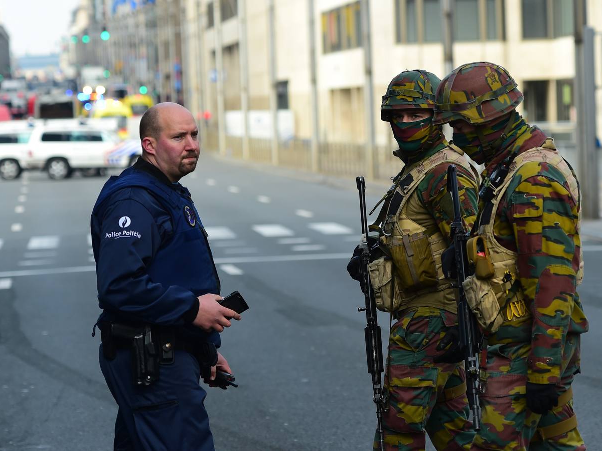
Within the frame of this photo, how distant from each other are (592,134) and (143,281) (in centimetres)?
3250

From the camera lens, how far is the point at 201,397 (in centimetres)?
848

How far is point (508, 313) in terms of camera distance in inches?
323

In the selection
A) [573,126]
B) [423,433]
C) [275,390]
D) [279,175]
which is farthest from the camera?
[279,175]

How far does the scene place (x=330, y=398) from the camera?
15719 mm

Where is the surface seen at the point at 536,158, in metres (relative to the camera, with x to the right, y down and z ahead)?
(0.86, -0.25, 8.10)

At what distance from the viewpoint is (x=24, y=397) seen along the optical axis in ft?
53.3

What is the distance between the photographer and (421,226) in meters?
9.48

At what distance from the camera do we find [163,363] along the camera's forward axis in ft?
27.3

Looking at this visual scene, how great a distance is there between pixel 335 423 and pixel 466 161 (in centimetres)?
468

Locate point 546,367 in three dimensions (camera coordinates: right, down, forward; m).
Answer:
(0.87, 0.51, 7.88)

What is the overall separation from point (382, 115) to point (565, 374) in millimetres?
1803

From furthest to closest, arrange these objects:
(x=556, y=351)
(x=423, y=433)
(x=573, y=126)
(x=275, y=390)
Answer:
(x=573, y=126), (x=275, y=390), (x=423, y=433), (x=556, y=351)

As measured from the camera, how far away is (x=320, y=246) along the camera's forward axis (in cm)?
3513

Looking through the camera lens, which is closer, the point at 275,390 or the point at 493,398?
the point at 493,398

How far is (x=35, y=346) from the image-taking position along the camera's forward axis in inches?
796

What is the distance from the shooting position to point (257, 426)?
14.3 m

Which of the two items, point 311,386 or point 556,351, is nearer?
point 556,351

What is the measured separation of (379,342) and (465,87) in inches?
73.3

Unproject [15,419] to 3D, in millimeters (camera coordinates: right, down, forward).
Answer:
(-1936, 1314, 15020)

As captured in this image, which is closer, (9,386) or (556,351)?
(556,351)

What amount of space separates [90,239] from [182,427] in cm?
3224

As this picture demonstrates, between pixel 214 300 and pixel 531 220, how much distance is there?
49.4 inches
